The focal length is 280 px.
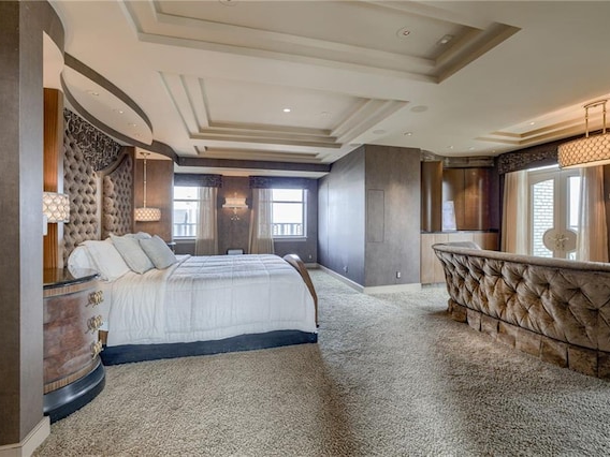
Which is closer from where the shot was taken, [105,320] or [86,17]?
[86,17]

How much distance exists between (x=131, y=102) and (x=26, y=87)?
6.69ft

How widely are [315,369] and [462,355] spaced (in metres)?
1.47

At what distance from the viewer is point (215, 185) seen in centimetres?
772

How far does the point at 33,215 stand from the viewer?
1.73m

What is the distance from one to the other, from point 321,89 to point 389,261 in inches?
137

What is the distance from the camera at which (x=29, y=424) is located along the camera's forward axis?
1660mm

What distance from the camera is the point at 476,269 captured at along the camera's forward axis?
3141 mm

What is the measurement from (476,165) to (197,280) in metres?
6.42

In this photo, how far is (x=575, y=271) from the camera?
216cm

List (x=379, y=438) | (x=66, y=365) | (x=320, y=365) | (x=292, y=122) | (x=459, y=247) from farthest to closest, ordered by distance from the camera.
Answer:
1. (x=292, y=122)
2. (x=459, y=247)
3. (x=320, y=365)
4. (x=66, y=365)
5. (x=379, y=438)

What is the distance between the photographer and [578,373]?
7.73ft

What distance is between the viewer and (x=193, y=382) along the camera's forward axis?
235cm

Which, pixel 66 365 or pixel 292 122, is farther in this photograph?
pixel 292 122

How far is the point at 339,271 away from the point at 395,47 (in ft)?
15.8

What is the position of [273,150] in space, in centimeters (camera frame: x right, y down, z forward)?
(-67, -167, 611)

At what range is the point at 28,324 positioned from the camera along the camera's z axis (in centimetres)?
166

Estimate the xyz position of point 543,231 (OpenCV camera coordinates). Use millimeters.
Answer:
(4707, 52, 5412)

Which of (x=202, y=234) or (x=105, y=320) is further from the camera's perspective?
(x=202, y=234)

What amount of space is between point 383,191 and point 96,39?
4523 mm

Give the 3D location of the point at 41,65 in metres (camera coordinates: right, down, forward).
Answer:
(-1.63, -1.01, 1.82)

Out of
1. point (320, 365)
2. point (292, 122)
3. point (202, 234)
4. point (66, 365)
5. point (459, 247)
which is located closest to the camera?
point (66, 365)

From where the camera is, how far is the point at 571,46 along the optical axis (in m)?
2.28
